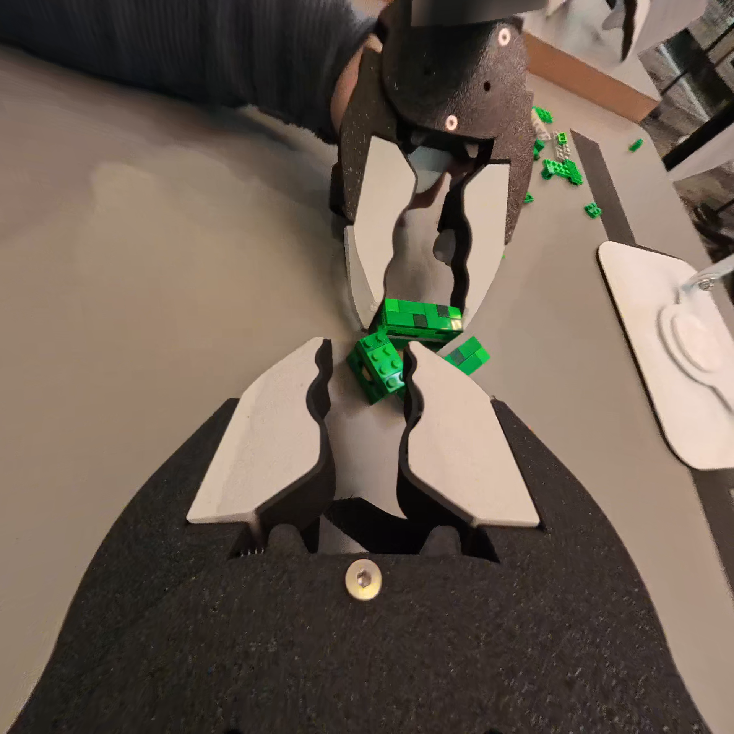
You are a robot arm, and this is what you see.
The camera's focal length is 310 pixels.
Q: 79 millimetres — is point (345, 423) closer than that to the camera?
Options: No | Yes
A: No
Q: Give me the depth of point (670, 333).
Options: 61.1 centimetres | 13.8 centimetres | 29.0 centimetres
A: 29.0 centimetres
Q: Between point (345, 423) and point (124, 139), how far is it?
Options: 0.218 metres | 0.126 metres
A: 0.218 metres
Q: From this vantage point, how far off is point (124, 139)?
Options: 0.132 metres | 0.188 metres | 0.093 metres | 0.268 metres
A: 0.188 metres
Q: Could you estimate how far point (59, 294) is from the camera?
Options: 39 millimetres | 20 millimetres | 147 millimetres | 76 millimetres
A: 147 millimetres
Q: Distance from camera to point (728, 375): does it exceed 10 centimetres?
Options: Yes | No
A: Yes
